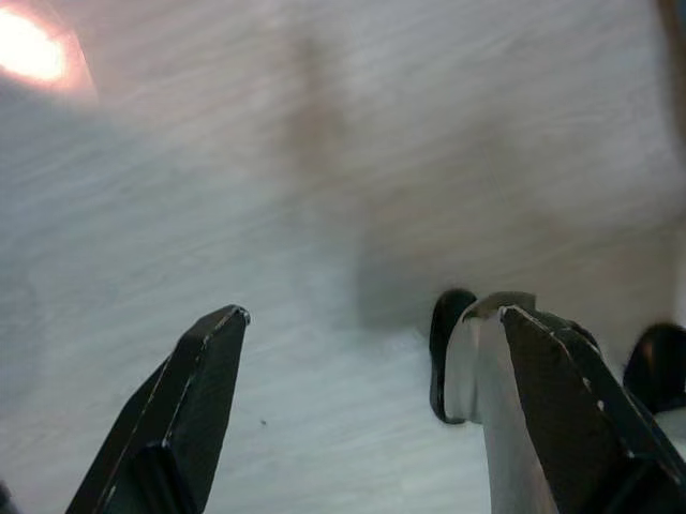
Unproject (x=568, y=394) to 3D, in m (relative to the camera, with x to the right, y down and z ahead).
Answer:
(0.041, 0.026, 0.078)

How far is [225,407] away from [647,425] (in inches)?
3.06

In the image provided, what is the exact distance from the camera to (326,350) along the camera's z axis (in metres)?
0.611

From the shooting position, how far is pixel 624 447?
64 mm

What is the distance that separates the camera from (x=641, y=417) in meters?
0.069

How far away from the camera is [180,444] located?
0.069m

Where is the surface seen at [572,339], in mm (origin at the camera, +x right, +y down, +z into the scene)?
(45, 17, 84)

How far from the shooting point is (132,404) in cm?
7.2

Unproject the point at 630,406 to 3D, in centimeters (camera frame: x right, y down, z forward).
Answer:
(4.7, 2.5, 7.0)

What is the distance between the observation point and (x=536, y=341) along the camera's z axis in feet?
0.302

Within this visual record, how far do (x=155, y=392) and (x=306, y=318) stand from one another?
0.538m

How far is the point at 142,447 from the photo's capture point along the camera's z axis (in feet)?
0.212

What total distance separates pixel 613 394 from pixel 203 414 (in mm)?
71

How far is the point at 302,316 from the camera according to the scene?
1.992 feet

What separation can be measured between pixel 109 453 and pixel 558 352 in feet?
0.261

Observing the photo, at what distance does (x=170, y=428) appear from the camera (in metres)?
0.068
